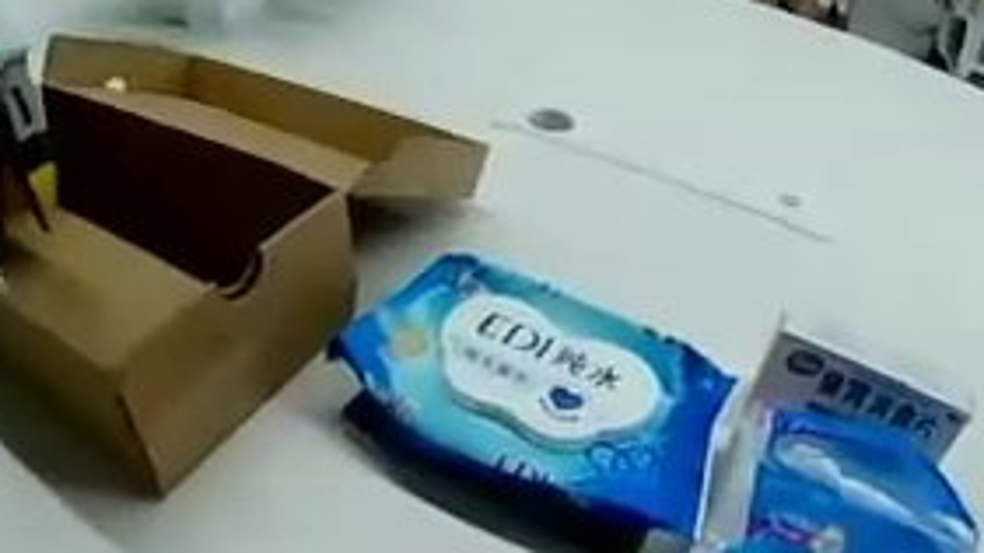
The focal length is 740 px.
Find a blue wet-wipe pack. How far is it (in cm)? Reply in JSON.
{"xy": [516, 390], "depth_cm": 33.0}
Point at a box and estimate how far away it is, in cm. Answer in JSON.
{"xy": [173, 239], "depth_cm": 47.0}
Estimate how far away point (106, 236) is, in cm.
48.6
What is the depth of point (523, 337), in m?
0.354
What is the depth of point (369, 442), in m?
0.359
